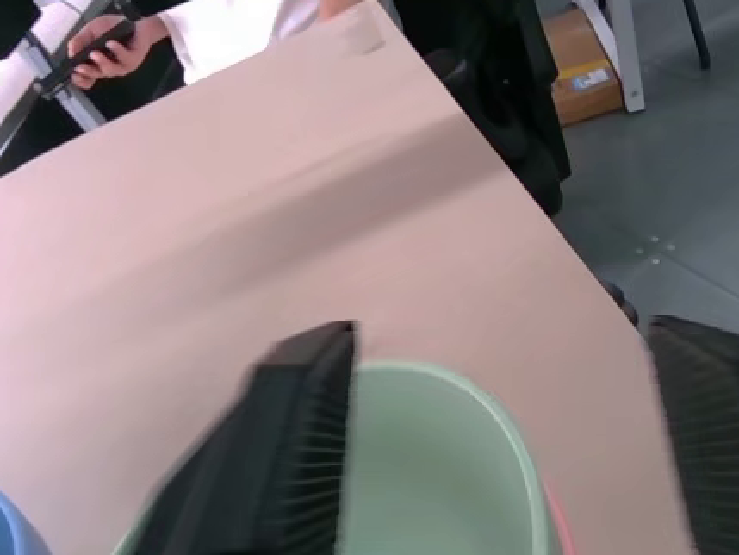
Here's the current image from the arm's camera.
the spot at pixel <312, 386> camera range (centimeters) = 7.8
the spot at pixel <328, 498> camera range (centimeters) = 7.5
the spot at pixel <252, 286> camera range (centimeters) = 36.0
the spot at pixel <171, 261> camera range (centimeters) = 41.0
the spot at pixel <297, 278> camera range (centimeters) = 35.0
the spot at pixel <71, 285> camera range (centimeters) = 43.6
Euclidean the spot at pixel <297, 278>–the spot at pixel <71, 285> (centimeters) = 17.0
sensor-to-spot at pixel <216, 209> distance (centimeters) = 43.1
